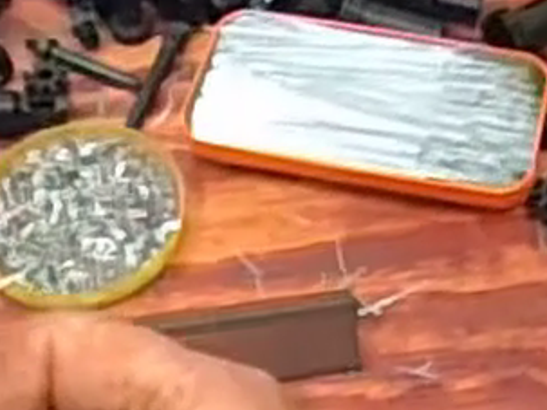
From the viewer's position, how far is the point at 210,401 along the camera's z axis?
0.912 feet

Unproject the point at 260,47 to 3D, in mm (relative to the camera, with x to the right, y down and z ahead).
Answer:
(-5, -67, 574)

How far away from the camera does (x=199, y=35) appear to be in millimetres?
593

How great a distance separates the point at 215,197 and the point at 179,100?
0.162 ft

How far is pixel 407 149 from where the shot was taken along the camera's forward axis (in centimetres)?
54.1

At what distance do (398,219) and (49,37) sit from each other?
182 millimetres

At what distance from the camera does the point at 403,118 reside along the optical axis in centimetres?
54.9

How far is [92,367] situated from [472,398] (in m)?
0.232

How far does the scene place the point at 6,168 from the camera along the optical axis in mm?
557

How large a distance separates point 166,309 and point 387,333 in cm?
8.4

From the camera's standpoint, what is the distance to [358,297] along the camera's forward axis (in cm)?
51.8

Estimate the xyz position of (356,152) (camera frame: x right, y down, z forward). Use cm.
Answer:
(3.4, -2.1, 54.3)

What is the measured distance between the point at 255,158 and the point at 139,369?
0.273 meters

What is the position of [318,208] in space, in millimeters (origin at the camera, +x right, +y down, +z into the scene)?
(18, 1, 545)

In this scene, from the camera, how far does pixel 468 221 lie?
0.534 meters

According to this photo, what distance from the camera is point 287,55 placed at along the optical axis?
56.9 cm

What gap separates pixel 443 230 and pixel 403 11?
0.106 metres

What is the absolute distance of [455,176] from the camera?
1.740ft
